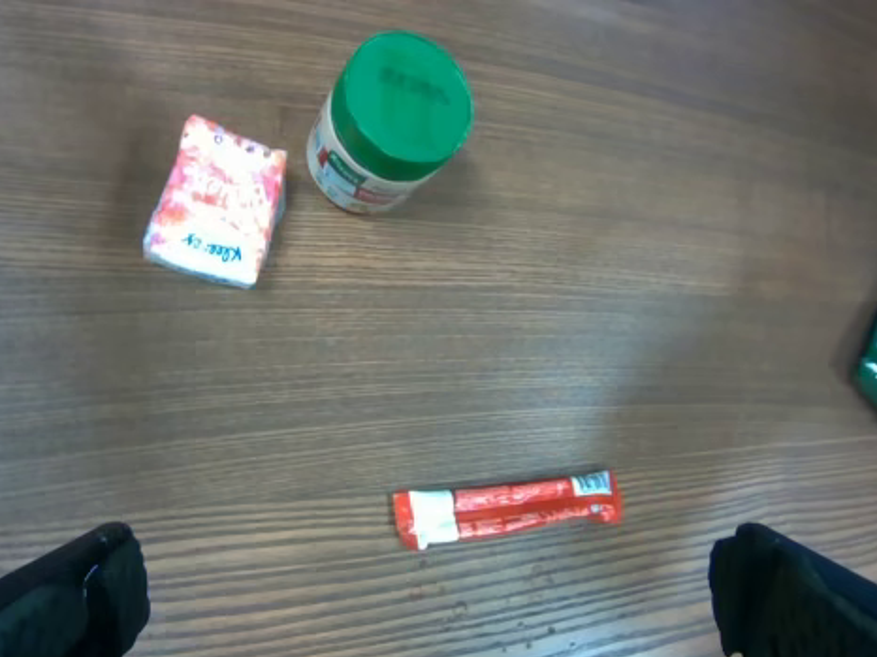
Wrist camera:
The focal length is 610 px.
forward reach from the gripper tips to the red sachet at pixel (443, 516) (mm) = 198
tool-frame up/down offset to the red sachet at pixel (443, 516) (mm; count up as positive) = -172
